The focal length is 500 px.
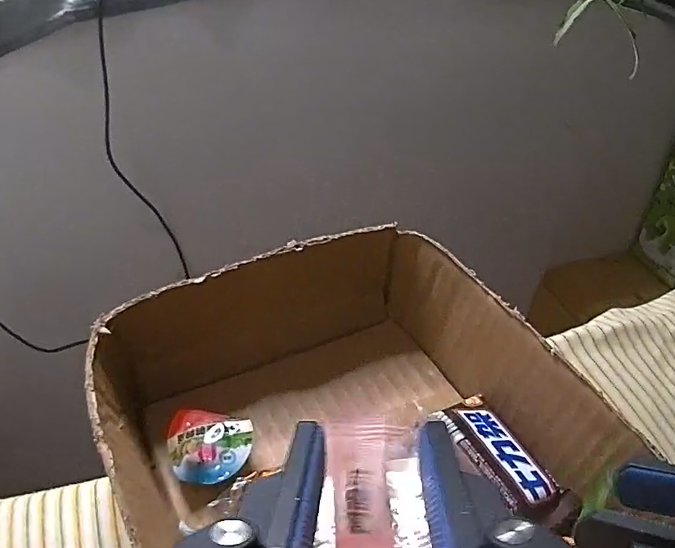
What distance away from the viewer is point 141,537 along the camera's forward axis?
13.4cm

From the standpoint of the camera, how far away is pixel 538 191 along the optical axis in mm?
641

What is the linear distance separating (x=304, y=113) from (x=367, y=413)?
12.53 inches

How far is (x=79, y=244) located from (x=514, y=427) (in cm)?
41.2

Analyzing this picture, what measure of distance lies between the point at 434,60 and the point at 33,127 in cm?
38.4

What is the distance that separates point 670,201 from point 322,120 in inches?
24.50

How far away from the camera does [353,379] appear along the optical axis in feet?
0.83

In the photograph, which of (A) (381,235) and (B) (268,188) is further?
(B) (268,188)

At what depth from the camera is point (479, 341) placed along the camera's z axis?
9.15 inches

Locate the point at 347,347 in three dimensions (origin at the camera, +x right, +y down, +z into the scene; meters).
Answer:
(0.005, 0.040, 0.272)

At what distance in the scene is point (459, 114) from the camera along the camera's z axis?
20.58 inches

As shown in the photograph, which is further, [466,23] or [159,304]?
[466,23]

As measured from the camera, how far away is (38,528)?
180 mm

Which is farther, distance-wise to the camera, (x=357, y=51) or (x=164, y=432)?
(x=357, y=51)

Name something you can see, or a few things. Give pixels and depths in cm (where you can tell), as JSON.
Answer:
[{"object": "round candy", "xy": [210, 447], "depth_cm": 19.7}, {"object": "blurred pink sachet", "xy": [357, 500]}, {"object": "open cardboard box", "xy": [251, 296], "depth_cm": 23.9}, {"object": "black cable", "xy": [120, 173]}]

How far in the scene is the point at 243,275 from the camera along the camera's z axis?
23.2cm

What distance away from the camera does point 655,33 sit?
0.53 meters

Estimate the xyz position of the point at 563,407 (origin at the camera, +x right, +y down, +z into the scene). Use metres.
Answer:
(0.095, 0.056, 0.192)
